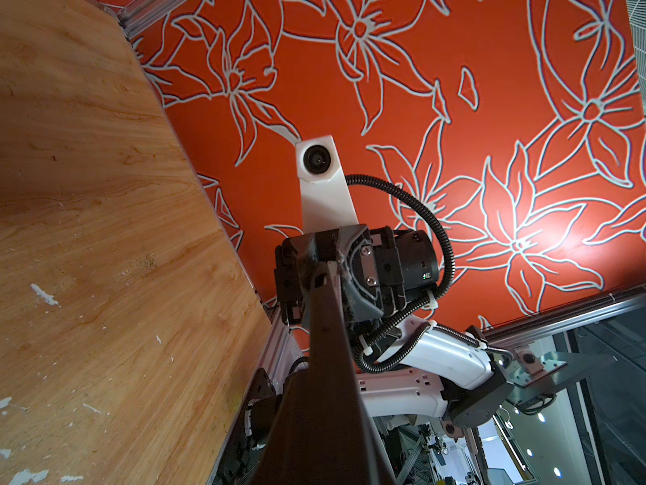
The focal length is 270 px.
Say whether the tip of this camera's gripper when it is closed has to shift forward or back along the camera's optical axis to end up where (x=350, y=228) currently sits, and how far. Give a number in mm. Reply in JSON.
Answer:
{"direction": "forward", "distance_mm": 108}

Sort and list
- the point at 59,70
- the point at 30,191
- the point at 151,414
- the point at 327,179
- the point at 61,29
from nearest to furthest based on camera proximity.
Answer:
the point at 327,179, the point at 30,191, the point at 151,414, the point at 59,70, the point at 61,29

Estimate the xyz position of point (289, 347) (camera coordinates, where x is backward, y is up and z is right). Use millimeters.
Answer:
(-749, -267, -93)

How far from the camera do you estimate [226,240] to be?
630 millimetres

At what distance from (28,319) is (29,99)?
0.819 feet

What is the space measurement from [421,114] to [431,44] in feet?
0.431

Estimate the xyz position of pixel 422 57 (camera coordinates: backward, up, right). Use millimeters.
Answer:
(-580, 373, 213)

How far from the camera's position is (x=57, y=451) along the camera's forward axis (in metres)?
0.239

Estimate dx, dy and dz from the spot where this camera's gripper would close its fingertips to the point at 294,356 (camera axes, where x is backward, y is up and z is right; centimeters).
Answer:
(-66.1, -24.5, -7.6)

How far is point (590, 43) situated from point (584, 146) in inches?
7.49

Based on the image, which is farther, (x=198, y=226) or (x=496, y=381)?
(x=198, y=226)

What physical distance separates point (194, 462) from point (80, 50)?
0.595 m

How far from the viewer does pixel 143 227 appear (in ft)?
1.349

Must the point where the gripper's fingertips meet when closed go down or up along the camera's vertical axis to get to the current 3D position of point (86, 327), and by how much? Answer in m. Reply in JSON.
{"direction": "down", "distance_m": 0.038}

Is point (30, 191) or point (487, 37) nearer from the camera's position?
point (30, 191)

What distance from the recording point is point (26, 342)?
0.242m

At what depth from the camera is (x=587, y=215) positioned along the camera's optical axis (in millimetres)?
651

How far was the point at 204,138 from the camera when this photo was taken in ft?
2.168

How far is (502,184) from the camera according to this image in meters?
0.644

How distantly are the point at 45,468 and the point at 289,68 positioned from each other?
2.234ft

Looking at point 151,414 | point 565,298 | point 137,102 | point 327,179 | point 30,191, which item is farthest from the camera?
point 565,298

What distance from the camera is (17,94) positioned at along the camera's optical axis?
0.991 feet

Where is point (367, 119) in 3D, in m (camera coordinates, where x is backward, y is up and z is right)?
(-0.623, 0.266, 0.102)

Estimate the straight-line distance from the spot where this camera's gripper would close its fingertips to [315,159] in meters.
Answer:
0.166

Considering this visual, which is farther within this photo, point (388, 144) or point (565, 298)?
point (565, 298)

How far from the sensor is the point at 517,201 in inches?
25.70

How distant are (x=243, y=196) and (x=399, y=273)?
1.853ft
